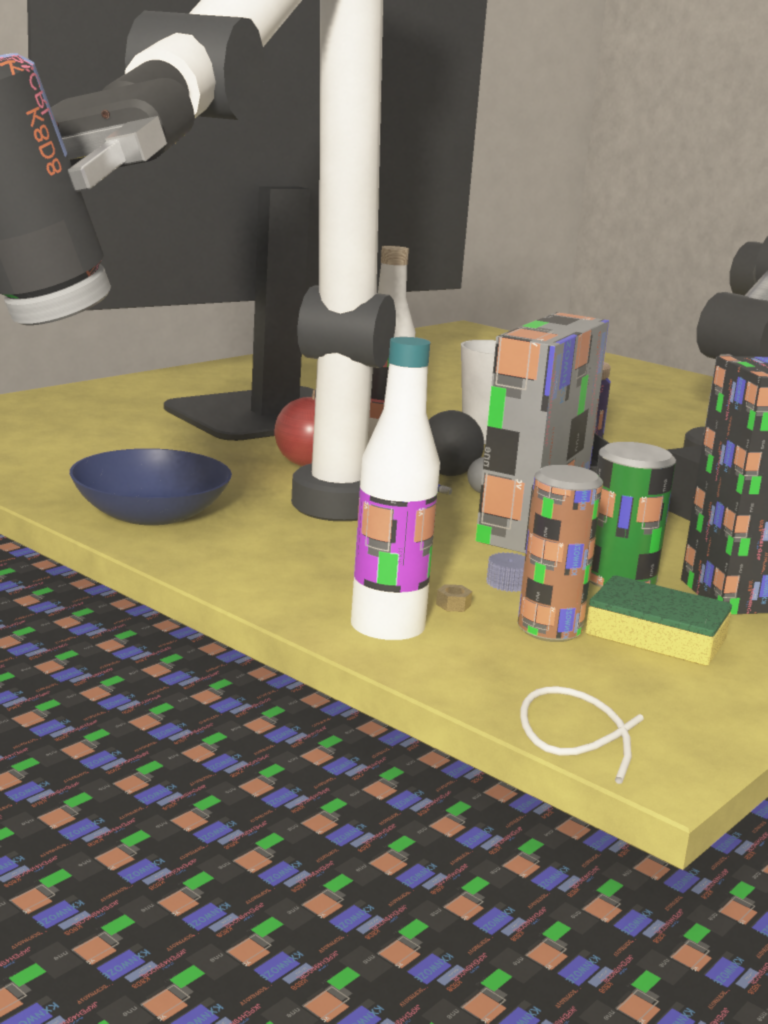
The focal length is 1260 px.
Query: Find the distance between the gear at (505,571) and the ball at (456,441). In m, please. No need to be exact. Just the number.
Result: 0.3
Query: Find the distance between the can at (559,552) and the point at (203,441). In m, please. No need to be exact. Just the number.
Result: 0.6
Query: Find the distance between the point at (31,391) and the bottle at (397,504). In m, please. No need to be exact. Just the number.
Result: 0.8
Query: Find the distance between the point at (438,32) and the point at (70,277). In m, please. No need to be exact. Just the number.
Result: 1.0
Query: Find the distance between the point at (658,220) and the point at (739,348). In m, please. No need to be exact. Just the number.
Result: 4.0
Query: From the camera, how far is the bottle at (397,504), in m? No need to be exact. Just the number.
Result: 0.9
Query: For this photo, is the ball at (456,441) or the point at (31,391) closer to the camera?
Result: ball at (456,441)
